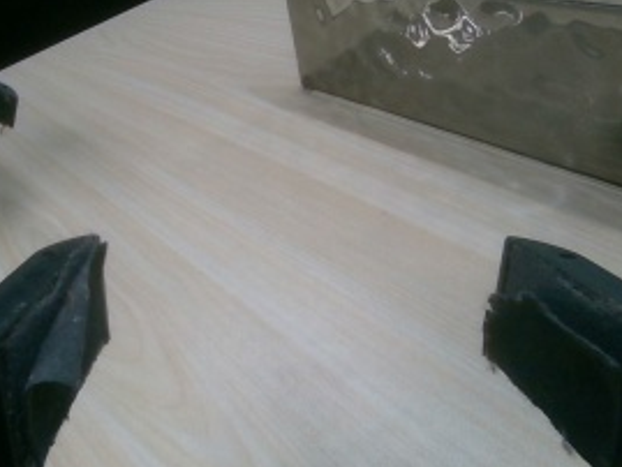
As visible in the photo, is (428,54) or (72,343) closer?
(72,343)

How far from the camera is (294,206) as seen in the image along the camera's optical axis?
0.843 feet

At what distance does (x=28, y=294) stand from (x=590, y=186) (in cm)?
23.7

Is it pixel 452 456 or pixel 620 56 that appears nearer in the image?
pixel 452 456

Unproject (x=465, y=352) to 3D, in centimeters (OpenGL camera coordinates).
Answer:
(5.4, -4.2, -18.6)

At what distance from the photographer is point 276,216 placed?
0.830 feet

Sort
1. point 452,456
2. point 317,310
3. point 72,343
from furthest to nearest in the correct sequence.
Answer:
point 317,310, point 452,456, point 72,343

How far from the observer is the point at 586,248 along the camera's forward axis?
0.698ft

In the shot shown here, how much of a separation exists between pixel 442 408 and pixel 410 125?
17.0 cm

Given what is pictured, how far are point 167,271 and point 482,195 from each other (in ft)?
0.498

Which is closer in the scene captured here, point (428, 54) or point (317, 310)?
point (317, 310)

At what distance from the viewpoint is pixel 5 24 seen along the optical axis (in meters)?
1.094

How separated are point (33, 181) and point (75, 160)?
30 millimetres

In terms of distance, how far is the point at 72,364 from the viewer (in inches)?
2.96

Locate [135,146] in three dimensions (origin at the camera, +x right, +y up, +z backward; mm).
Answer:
(-118, 58, -324)

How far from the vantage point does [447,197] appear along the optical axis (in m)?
0.246

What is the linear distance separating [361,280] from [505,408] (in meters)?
0.071

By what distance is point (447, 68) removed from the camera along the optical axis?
0.253m

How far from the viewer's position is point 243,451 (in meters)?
0.169

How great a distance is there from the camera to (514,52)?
8.82 inches

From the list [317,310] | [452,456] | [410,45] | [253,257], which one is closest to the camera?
[452,456]

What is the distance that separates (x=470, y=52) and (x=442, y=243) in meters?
0.090

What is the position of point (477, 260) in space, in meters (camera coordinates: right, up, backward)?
(0.067, -0.011, -0.216)
